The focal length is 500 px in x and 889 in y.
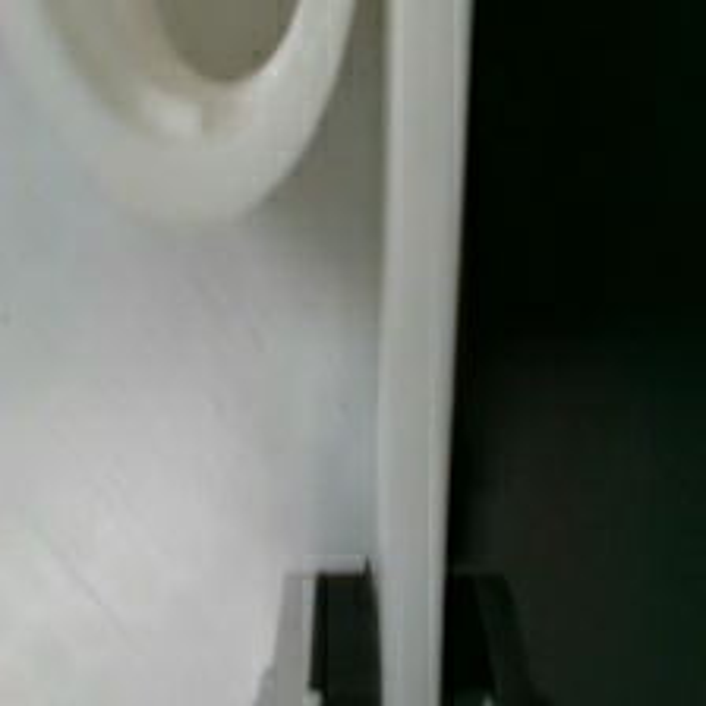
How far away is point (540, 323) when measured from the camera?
0.378ft

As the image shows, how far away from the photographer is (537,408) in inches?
4.71

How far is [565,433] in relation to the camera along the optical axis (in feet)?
0.396

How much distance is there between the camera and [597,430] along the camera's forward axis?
0.121 metres

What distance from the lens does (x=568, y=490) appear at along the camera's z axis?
124 mm

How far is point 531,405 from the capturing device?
4.71 inches

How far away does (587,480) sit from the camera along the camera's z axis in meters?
0.123
